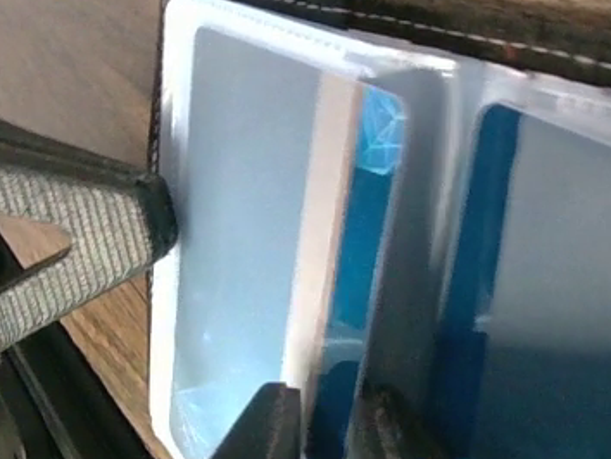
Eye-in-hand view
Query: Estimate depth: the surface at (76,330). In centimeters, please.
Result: I'd estimate 21.9 cm.
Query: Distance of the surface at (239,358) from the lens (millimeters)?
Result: The camera is 118 mm from the surface at (239,358).
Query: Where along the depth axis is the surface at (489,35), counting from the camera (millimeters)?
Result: It's roughly 80 mm from the lens.
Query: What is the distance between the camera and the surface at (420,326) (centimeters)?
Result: It's roughly 8.6 cm from the lens.
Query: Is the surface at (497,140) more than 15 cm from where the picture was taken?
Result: nope
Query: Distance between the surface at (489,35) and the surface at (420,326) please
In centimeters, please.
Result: Somewhere around 3.7 cm.
